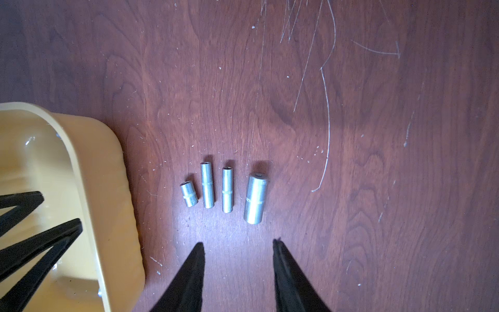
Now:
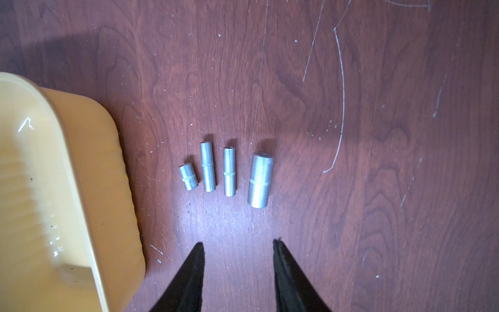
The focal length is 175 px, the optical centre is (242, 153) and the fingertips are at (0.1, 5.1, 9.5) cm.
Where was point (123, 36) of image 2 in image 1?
[130, 63]
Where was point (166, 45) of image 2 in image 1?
[170, 74]
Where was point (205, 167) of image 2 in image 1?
[205, 185]
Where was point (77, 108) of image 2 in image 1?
[86, 130]
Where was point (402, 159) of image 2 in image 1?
[379, 181]
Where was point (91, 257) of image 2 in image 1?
[97, 265]
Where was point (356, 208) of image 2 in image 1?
[340, 223]
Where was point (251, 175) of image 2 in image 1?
[247, 194]
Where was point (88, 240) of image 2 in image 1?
[95, 250]
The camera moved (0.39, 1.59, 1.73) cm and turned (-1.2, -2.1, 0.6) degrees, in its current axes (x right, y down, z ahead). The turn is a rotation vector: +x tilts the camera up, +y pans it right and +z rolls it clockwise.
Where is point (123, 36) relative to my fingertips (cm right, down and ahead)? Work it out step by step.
Same point in image 1: (130, 63)
Lens distortion: small
Corrected for the turn = (130, 63) rotated by (1.2, 2.1, -0.6) degrees = (137, 62)
Disparity in y = 62 - 36 = 26 px
Pixels from centre = 62 - 153 = -91 px
Depth = (focal length * move down - pixels from centre * move ahead) / disparity = (175 * 1.59 - (-91) * 1.73) / 26 = (278.25 - (-157.43)) / 26 = 435.68 / 26 = 16.8 cm
Right of the camera ≈ -11.5 cm
Down from the camera ≈ -10.6 cm
From the fingertips = (right, down, depth) - fingertips = (-11.5, -10.6, 16.8) - (0.1, 5.1, 9.5) = (-11.6, -15.7, 7.3) cm
Would closing now pinch that exact spot? no
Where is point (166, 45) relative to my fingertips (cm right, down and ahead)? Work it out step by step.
Same point in image 1: (170, 74)
Lens distortion: small
Corrected for the turn = (170, 74) rotated by (1.2, 2.1, -0.6) degrees = (176, 71)
Disparity in y = 71 - 45 = 26 px
Pixels from centre = 71 - 153 = -82 px
Depth = (focal length * move down - pixels from centre * move ahead) / disparity = (175 * 1.59 - (-82) * 1.73) / 26 = (278.25 - (-141.86)) / 26 = 420.11 / 26 = 16.2 cm
Right of the camera ≈ -7.1 cm
Down from the camera ≈ -9.3 cm
From the fingertips = (right, down, depth) - fingertips = (-7.1, -9.3, 16.2) - (0.1, 5.1, 9.5) = (-7.2, -14.4, 6.7) cm
Would closing now pinch that exact spot? no
